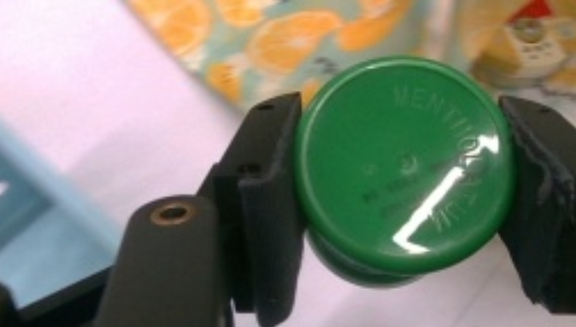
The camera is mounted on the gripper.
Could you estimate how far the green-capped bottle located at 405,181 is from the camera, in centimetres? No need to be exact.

8 centimetres

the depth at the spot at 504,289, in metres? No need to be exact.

0.22 metres

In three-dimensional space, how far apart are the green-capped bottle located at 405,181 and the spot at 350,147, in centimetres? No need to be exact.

1 centimetre

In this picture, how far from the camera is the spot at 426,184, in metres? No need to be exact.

0.08 metres

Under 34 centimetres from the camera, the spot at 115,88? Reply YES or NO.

YES

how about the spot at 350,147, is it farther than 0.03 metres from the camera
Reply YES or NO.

YES

